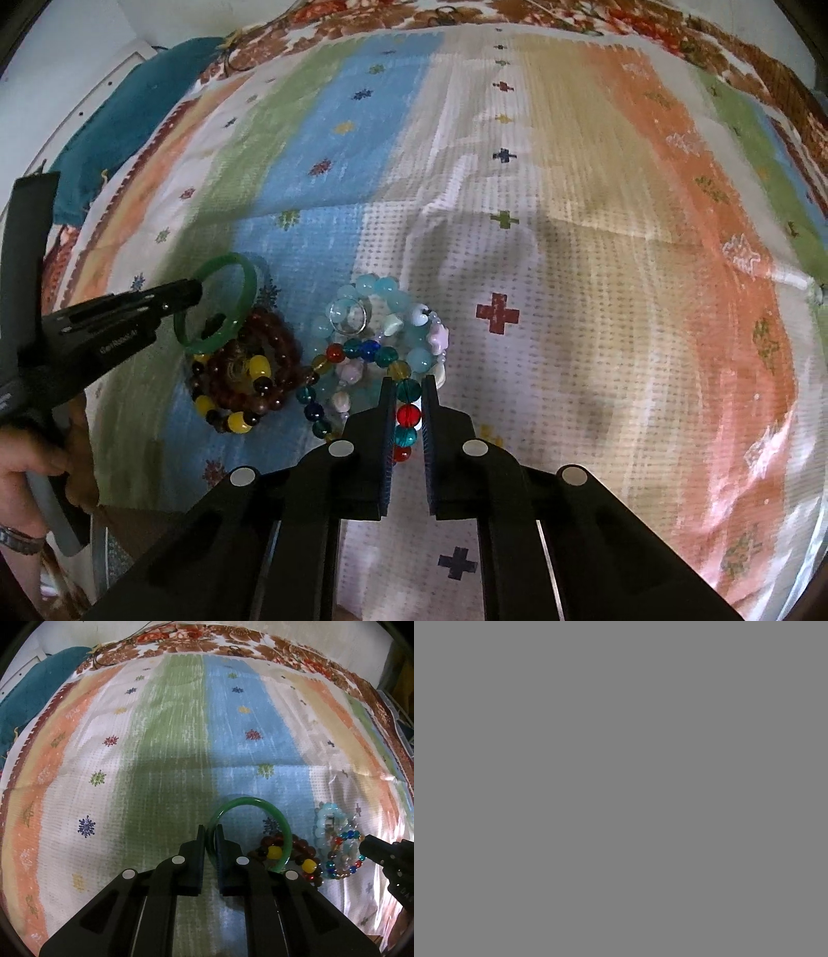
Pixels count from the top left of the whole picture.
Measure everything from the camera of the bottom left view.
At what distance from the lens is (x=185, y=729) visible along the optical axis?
18.4cm

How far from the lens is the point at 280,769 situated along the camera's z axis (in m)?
0.165

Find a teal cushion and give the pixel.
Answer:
[39,680]

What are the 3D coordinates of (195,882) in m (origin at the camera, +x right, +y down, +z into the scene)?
(-0.007, 0.044, 0.067)

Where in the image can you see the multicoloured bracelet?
[344,853]

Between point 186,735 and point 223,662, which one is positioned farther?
point 223,662

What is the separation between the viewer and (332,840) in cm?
12.8

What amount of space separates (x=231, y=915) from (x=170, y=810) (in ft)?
0.355

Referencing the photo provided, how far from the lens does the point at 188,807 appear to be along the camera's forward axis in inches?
5.67

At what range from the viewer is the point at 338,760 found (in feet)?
0.598

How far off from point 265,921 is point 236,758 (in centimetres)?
15.4

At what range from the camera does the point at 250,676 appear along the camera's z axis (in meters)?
0.271

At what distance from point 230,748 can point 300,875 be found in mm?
146

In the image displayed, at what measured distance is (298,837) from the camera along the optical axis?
0.441 ft

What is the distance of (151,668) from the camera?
0.266 metres

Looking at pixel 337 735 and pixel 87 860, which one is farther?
pixel 337 735

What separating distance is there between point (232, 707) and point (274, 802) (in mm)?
154

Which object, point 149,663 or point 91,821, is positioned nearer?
point 91,821

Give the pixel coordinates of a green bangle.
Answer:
(258, 802)

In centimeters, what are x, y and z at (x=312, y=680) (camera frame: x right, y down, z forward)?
(34.6, -37.4, 34.8)
